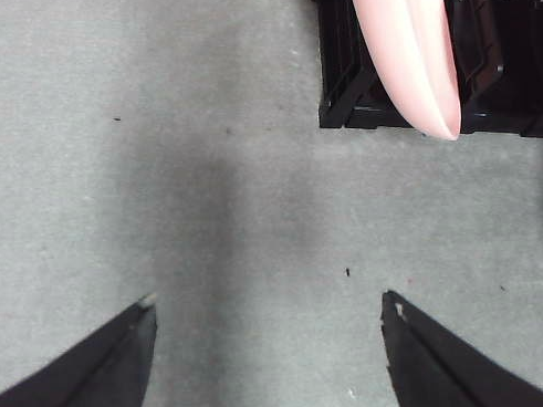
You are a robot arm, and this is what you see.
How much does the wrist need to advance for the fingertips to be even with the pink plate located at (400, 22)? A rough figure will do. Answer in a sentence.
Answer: Moving straight along its axis, the tool tip reaches the level of the pink plate located at (400, 22) after 14 centimetres.
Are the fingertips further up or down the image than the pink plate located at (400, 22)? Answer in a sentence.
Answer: The fingertips are further down in the image.
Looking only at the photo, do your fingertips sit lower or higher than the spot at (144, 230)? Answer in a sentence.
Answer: The fingertips are lower in the photo.
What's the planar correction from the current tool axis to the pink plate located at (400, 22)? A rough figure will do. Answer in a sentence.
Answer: The in-plane displacement from the gripper axis to the pink plate located at (400, 22) amounts to 6 centimetres right and 6 centimetres up.
